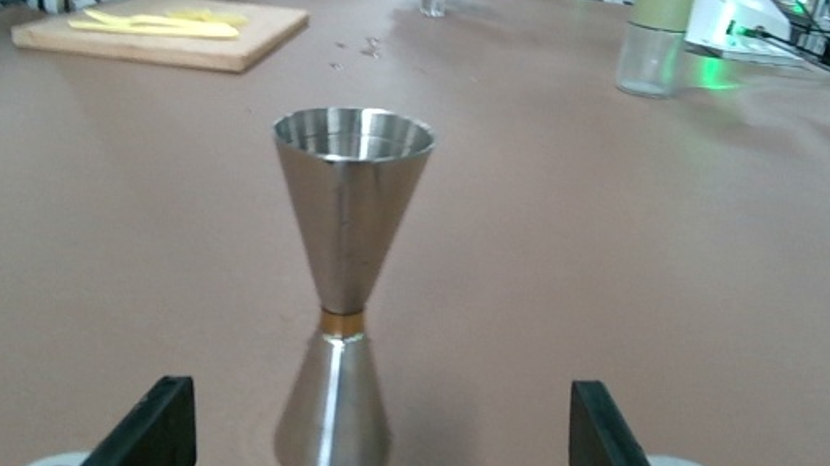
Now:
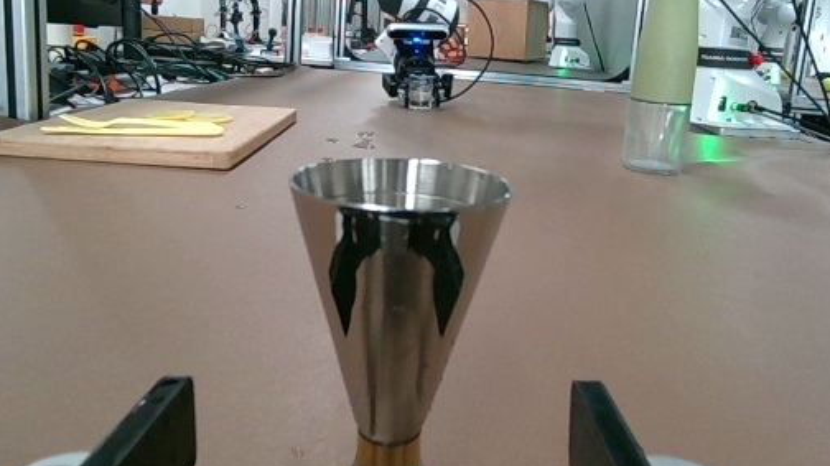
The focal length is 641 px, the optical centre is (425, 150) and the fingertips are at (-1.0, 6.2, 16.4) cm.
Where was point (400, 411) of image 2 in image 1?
[348, 293]
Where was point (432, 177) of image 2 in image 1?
[381, 123]
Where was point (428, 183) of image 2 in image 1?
[379, 128]
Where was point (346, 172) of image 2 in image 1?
[316, 118]
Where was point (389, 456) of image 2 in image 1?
[342, 323]
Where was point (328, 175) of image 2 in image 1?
[302, 120]
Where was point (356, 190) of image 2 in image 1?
[323, 131]
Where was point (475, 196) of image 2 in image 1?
[411, 142]
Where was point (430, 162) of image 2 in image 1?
[381, 111]
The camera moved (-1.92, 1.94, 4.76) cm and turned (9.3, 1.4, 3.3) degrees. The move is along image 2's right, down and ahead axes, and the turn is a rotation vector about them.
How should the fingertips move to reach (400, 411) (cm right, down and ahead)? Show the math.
Same point in image 1: (348, 293)
Lens distortion: small
Without the rotation = (348, 293) rotated by (-9.3, -1.4, -3.3) degrees = (340, 413)
Disparity in x = 340 - 400 = -60 px
Pixels from centre = 340 - 425 = -85 px
Depth = (focal length × move right - pixels from centre × move ahead) / disparity = (641 × (-1.92) - (-85) × 4.76) / (-60) = (-1230.72 - (-404.6)) / (-60) = -826.12 / (-60) = 13.8 cm
Right of the camera = (x - centre x) × depth / focal length = (400 - 425) × 13.8 / 641 = -0.5 cm
Down from the camera = (y - centre y) × depth / focal length = (411 - 150) × 13.8 / 641 = 5.6 cm
Offset = (right, down, depth) - fingertips = (-0.5, 5.6, 13.8) - (-1.0, 6.2, 16.4) = (0.5, -0.6, -2.6) cm
Between the fingers? maybe
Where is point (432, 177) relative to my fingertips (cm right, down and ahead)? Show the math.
Same point in image 1: (381, 123)
Lens distortion: small
Without the rotation = (381, 123) rotated by (-9.3, -1.4, -3.3) degrees = (366, 231)
Disparity in x = 366 - 432 = -66 px
Pixels from centre = 366 - 425 = -59 px
Depth = (focal length × move right - pixels from centre × move ahead) / disparity = (641 × (-1.92) - (-59) × 4.76) / (-66) = (-1230.72 - (-280.84)) / (-66) = -949.88 / (-66) = 14.4 cm
Right of the camera = (x - centre x) × depth / focal length = (432 - 425) × 14.4 / 641 = 0.2 cm
Down from the camera = (y - centre y) × depth / focal length = (177 - 150) × 14.4 / 641 = 0.6 cm
Offset = (right, down, depth) - fingertips = (0.2, 0.6, 14.4) - (-1.0, 6.2, 16.4) = (1.2, -5.6, -2.0) cm
Between the fingers? no
